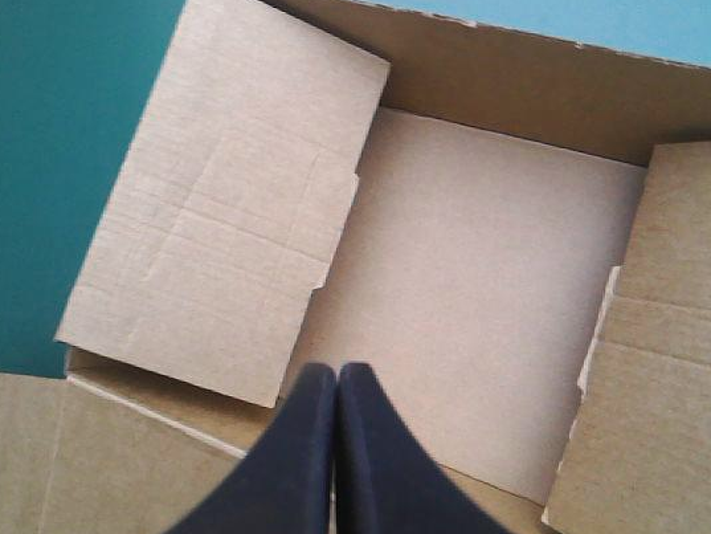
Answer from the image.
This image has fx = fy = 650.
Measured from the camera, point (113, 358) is 27.2 cm away.
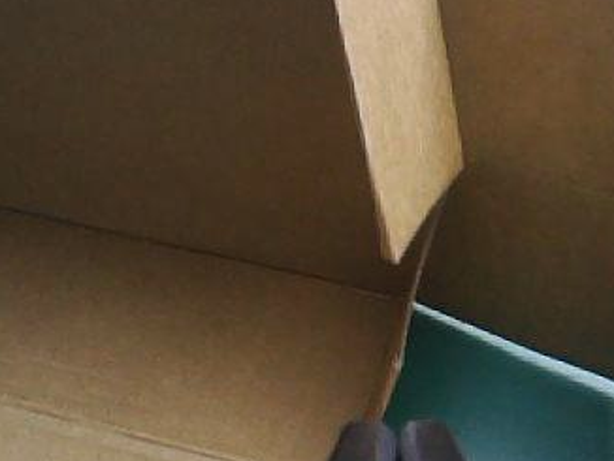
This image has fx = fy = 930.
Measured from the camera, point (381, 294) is 41.5 cm away.
